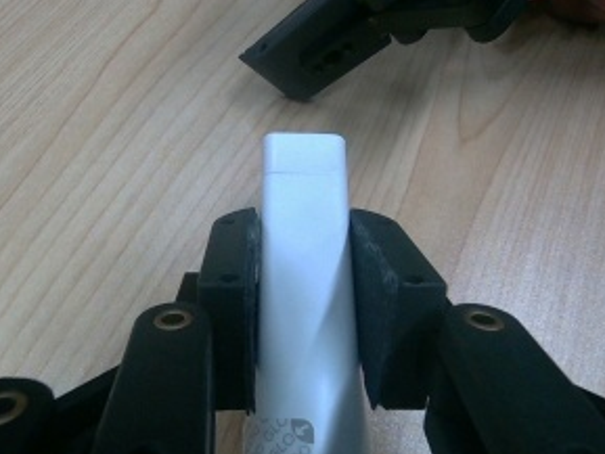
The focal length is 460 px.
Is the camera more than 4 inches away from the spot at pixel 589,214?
yes
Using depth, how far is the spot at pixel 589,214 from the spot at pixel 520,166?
roughly 0.9 inches
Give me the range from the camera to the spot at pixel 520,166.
roughly 5.7 inches
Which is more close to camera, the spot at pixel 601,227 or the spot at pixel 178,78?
the spot at pixel 601,227
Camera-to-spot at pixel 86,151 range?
roughly 5.6 inches
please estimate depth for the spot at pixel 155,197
roughly 5.3 inches
